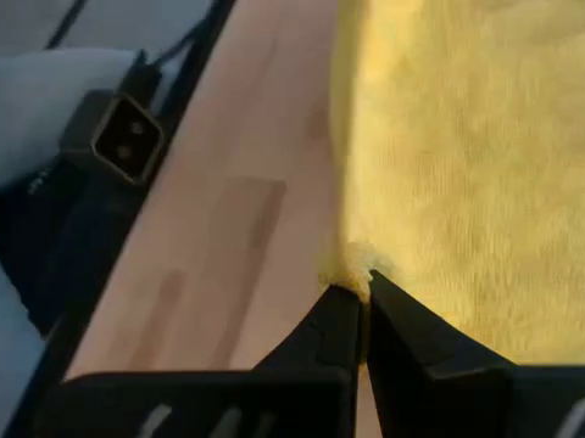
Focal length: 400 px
Tell me the distance from the viewpoint to pixel (430, 111). [mm] Answer: 225 mm
Tell me the distance from the viewpoint to pixel (205, 247). [mm] Answer: 243 mm
Tell me the distance from the viewpoint to pixel (428, 220). [mm] Answer: 199 mm
